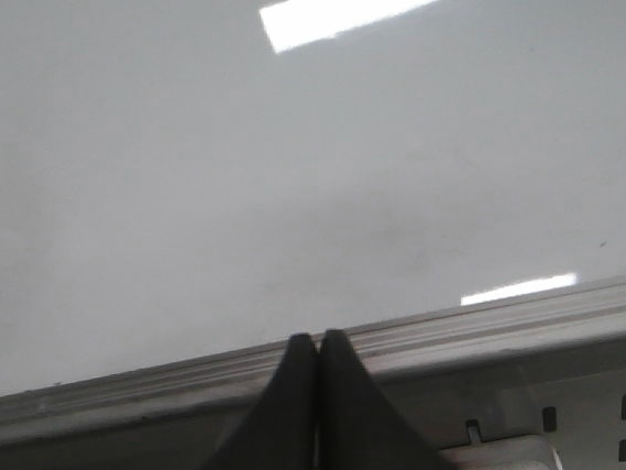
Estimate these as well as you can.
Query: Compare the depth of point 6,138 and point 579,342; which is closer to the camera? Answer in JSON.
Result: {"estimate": "point 579,342"}
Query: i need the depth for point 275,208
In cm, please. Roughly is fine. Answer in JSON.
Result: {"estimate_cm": 21}
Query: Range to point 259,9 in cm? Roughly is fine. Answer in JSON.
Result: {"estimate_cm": 22}
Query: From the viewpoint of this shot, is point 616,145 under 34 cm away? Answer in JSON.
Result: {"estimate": true}
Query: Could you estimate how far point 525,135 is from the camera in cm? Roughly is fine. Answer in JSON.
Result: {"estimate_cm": 20}
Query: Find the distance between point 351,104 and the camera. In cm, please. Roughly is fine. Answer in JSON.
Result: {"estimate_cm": 21}
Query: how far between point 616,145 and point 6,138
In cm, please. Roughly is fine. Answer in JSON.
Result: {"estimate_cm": 25}
